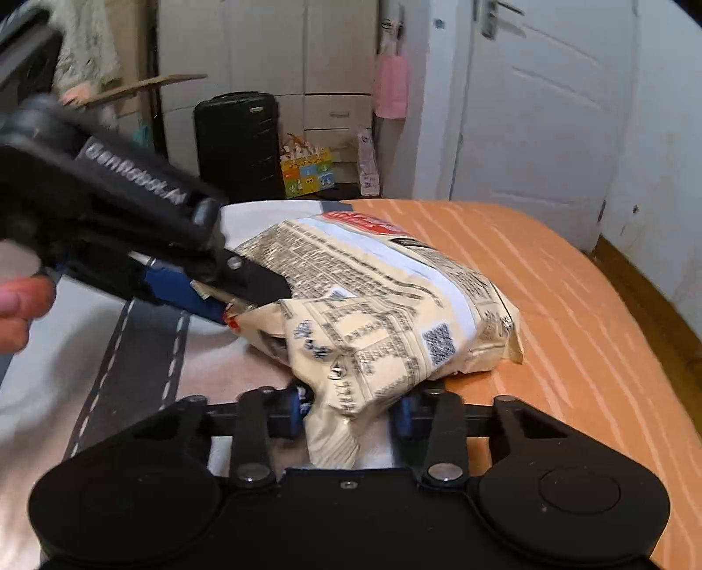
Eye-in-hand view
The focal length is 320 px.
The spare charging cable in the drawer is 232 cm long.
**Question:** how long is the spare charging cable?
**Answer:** 232 cm

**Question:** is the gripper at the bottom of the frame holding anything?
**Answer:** Yes, it has a crumpled beige packet with printed text between its jaws.

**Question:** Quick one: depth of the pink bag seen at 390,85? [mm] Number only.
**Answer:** 1012

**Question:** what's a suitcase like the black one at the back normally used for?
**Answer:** It's used for carrying clothes and belongings when travelling.

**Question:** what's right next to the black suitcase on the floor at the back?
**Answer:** A colourful, mostly yellow patterned bag or box is next to it.

